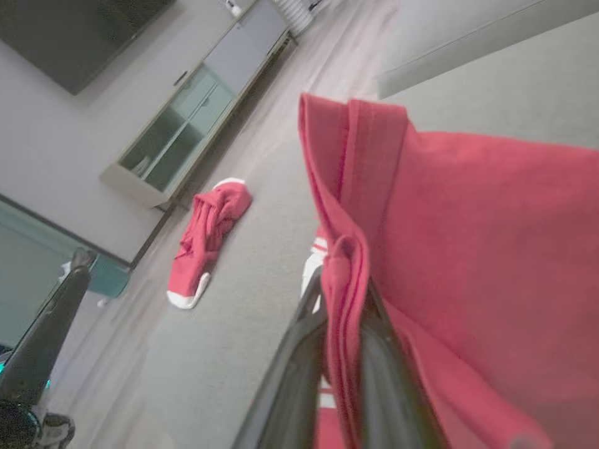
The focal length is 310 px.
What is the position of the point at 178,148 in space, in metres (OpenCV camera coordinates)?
(-0.810, -0.513, 2.238)

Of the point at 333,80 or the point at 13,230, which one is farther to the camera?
the point at 13,230

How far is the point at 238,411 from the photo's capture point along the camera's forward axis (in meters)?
0.27

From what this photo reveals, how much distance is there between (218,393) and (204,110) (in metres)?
2.34

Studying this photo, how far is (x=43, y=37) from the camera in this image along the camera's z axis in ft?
6.59

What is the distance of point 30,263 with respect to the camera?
2.09 m

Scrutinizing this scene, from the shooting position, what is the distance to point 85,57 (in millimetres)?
2137

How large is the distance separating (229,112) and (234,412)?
2471mm

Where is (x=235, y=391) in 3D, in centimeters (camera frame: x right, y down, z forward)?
(-6.1, 16.0, 28.9)

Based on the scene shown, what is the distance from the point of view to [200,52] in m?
2.72

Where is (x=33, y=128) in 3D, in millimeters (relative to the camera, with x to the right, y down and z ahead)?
(-1574, -569, 2006)

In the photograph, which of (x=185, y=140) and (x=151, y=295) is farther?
(x=185, y=140)

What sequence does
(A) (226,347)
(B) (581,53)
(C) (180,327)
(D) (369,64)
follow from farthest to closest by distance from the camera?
(D) (369,64), (C) (180,327), (A) (226,347), (B) (581,53)

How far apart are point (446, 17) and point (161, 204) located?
215.0 centimetres

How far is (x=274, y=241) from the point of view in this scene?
0.38 meters

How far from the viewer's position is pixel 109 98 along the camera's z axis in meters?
2.28

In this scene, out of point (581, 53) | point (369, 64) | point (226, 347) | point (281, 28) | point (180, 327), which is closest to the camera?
point (581, 53)

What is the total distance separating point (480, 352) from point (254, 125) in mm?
2385

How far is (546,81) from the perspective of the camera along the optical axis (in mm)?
226

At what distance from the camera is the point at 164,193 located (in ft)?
7.09

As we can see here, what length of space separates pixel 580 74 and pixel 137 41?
9.407 ft

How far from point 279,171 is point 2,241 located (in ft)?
7.70
